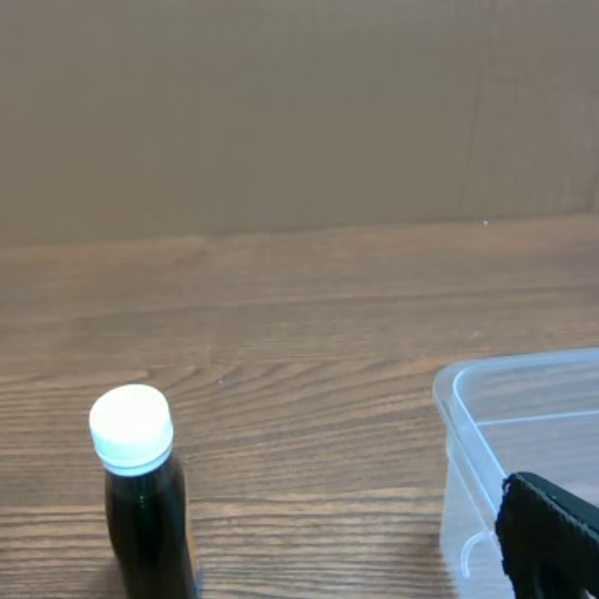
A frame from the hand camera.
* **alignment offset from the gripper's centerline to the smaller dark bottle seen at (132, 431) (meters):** left: 0.038 and down: 0.054
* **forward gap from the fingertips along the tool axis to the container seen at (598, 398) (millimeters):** 120
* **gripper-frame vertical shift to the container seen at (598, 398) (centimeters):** down: 6.8
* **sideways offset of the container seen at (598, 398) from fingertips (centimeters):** right: 15.6
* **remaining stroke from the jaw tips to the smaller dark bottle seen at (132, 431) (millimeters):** 81
